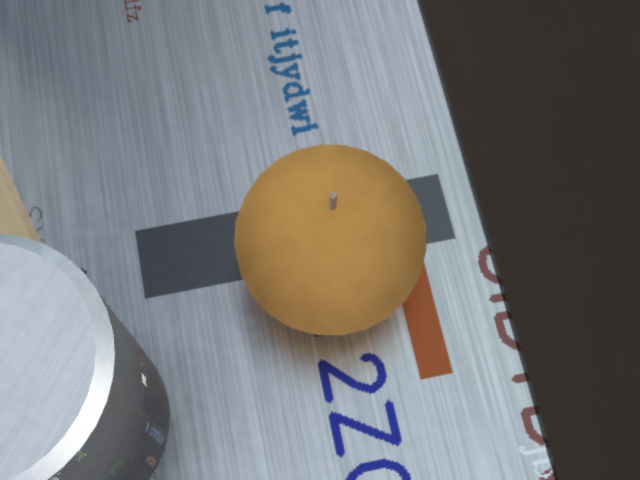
- point (311, 191) depth (from camera) (m): 0.303
- point (384, 165) z distance from camera (m): 0.318
- camera depth of point (204, 205) (m): 0.369
- point (211, 56) or point (307, 446) farther away: point (211, 56)
